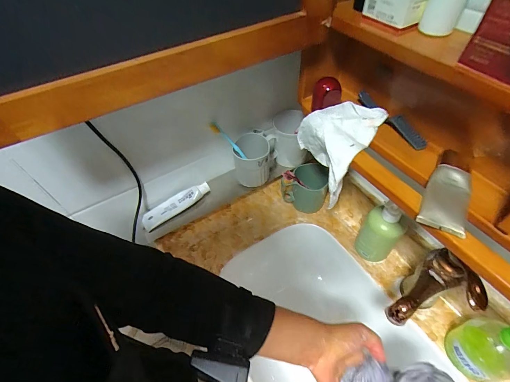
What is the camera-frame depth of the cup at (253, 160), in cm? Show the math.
Edge pixels: (252, 132), (252, 187)
Real size across the view ≈ 13.3 cm
Size in the image = 187 - 132 = 55 px
Focal length ≈ 270 px
Depth = focal length × real size / size in the image = 270 × 13.3 / 55 = 65.3 cm
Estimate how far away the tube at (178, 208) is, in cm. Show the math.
Edge pixels: (142, 226), (208, 185)
Real size across the view ≈ 18.4 cm
Size in the image = √((208 - 142)² + (226 - 185)²) = 78 px
Depth = focal length × real size / size in the image = 270 × 18.4 / 78 = 63.7 cm
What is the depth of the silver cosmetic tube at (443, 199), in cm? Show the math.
Edge pixels: (456, 152), (435, 228)
Real size across the view ≈ 10.7 cm
Size in the image = √((456 - 435)² + (228 - 152)²) = 79 px
Depth = focal length × real size / size in the image = 270 × 10.7 / 79 = 36.6 cm
